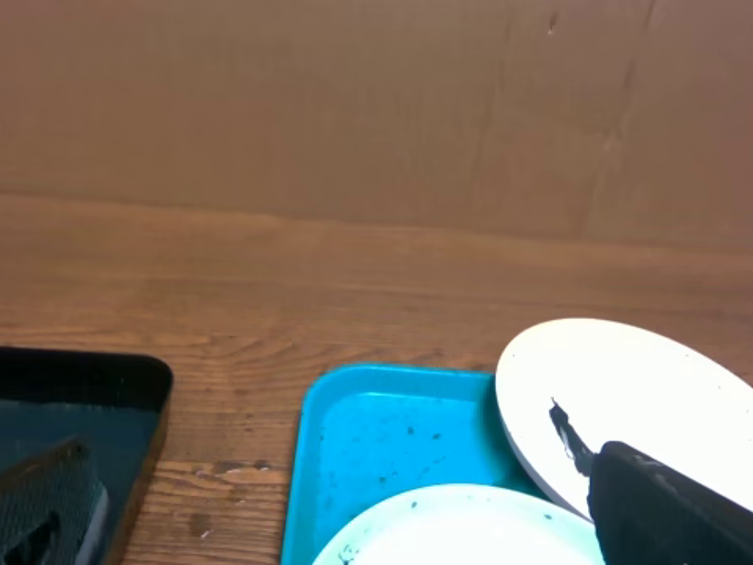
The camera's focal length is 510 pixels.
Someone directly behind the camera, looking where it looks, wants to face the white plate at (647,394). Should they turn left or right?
right
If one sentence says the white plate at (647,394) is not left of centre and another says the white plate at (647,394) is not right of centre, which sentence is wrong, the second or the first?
the second
